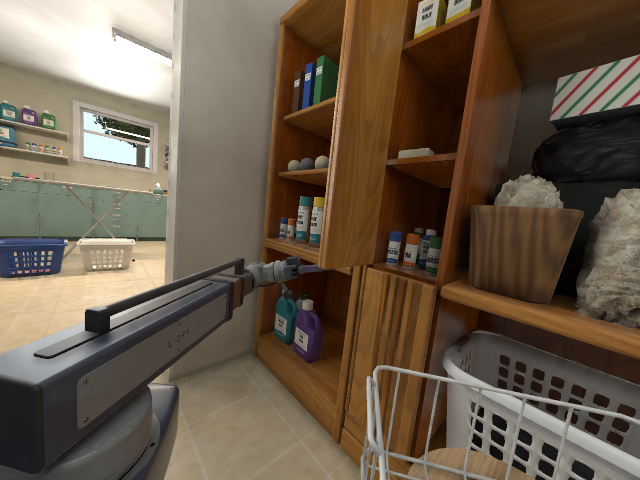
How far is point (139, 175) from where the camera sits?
4514 millimetres

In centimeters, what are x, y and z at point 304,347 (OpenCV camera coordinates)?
(-7.4, 51.3, 112.5)

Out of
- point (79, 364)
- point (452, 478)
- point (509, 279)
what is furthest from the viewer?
point (509, 279)

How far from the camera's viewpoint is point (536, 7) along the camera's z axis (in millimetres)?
562

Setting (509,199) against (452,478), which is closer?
(452,478)

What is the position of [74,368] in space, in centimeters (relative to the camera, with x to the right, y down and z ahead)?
(-23.5, 12.3, 22.6)

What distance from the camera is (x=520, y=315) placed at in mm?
493

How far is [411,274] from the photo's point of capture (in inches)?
27.27

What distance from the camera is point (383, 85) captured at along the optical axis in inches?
25.69

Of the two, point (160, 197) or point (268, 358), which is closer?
point (268, 358)

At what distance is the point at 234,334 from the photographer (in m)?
1.267

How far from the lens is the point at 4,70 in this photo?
3.328 m

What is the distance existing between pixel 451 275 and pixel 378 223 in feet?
0.852

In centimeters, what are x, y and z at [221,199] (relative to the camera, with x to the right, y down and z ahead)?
(-46.5, -19.1, 111.3)

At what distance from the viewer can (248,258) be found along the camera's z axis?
125.5 cm

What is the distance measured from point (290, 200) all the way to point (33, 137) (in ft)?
16.249

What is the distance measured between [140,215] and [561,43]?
5196 millimetres

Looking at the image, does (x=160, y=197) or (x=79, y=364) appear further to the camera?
(x=160, y=197)

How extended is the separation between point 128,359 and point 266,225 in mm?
982

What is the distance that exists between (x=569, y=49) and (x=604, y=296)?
715 mm

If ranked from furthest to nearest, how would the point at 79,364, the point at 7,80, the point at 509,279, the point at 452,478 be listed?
the point at 7,80
the point at 509,279
the point at 452,478
the point at 79,364

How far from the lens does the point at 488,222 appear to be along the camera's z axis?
0.565 meters

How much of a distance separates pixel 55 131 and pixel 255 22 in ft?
14.835
